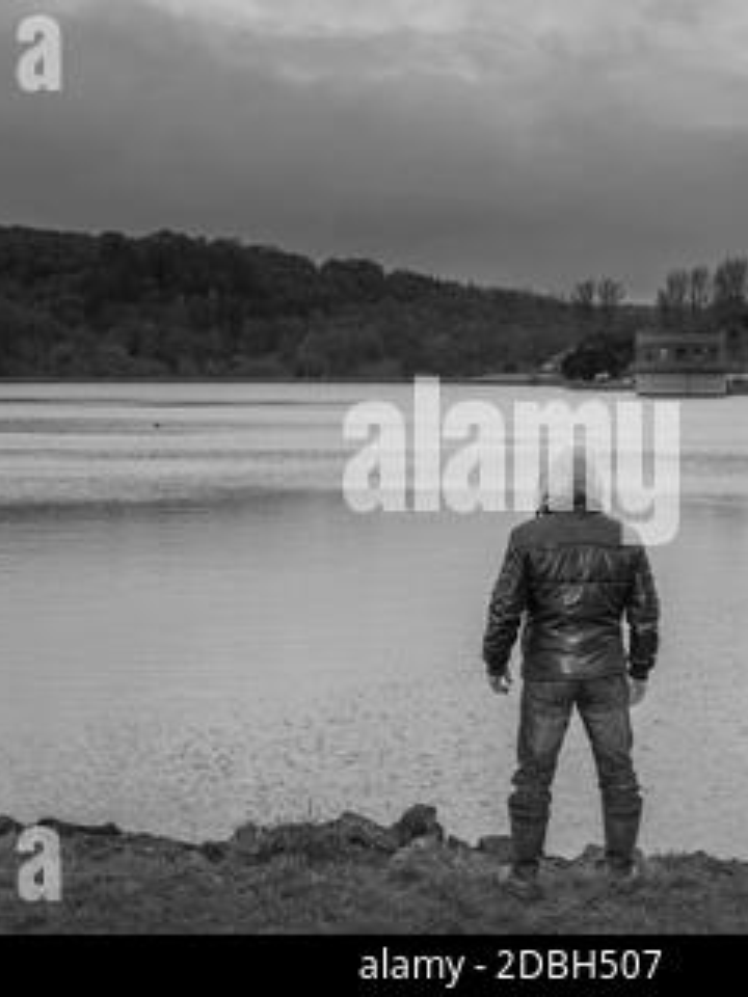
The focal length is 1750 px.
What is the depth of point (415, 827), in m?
11.41
